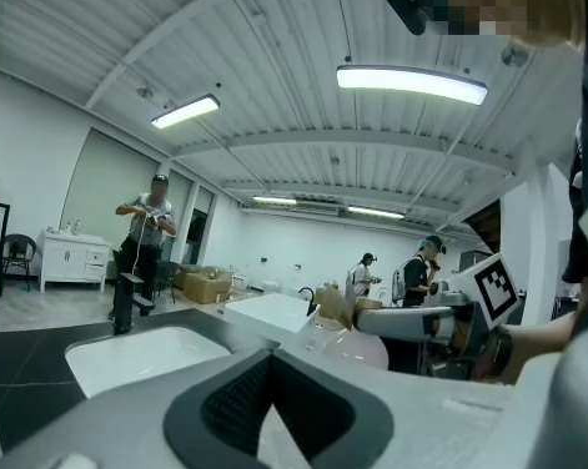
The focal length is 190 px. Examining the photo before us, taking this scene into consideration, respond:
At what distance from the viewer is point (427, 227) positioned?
4515mm

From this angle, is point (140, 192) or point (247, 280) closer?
point (140, 192)

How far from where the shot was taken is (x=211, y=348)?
53.8 cm

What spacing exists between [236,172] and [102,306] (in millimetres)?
3658

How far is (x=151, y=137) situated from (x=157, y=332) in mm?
3779

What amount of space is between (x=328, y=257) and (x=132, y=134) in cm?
503.3

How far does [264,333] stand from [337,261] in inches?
146.64

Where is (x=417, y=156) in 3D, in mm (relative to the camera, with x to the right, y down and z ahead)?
(1775, -1136, 2454)

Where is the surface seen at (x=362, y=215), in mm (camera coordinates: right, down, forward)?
(1802, -523, 4918)

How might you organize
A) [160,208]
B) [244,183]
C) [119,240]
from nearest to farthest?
[160,208], [119,240], [244,183]

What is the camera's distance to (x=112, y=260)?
2362mm

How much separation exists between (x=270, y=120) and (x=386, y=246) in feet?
13.07

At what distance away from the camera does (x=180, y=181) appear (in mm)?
3891

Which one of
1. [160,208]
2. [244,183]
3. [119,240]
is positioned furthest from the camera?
[244,183]

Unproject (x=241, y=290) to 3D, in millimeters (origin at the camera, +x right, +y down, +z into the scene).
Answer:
(-1381, 1475, 4713)

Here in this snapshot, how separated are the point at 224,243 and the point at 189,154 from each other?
2558 mm

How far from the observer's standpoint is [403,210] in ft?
14.29

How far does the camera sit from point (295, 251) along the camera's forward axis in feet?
16.74

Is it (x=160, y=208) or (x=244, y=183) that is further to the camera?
(x=244, y=183)

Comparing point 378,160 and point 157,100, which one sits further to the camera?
point 378,160

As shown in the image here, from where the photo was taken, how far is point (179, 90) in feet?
6.03

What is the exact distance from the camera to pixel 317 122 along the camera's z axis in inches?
91.88

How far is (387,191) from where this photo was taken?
3710 millimetres
